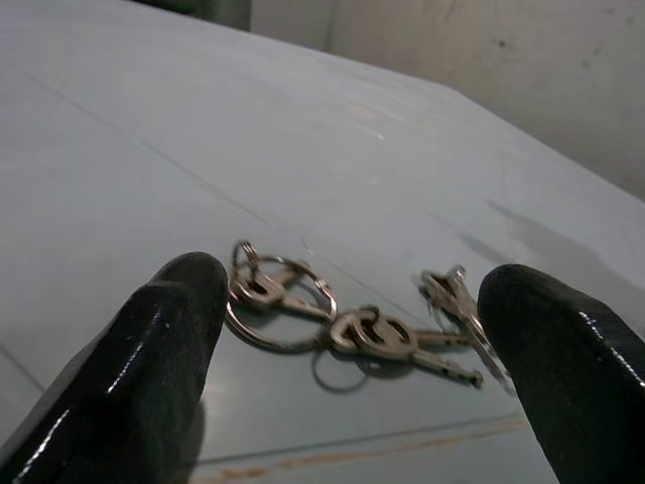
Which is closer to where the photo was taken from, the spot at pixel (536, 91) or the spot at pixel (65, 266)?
The spot at pixel (65, 266)

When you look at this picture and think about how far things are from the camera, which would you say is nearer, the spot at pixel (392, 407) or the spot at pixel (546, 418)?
The spot at pixel (546, 418)

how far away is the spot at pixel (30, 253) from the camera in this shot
136 mm

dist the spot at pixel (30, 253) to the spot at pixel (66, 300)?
27 mm

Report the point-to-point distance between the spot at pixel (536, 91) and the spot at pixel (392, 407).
913 mm

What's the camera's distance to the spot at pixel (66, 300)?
124 mm

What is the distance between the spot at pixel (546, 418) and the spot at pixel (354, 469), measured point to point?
54 mm

